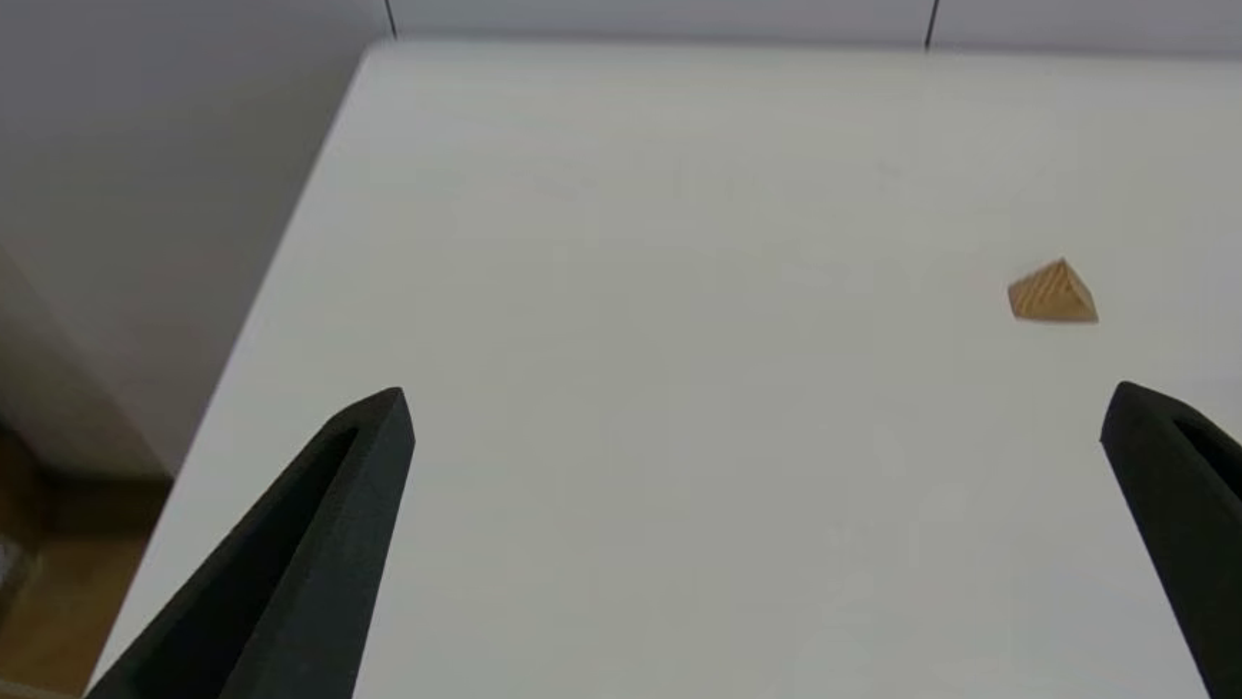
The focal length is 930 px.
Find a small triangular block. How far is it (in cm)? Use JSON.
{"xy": [1049, 296], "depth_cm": 50.5}
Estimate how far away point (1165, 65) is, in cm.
67.5
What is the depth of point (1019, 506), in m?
0.44
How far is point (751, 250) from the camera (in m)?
0.54
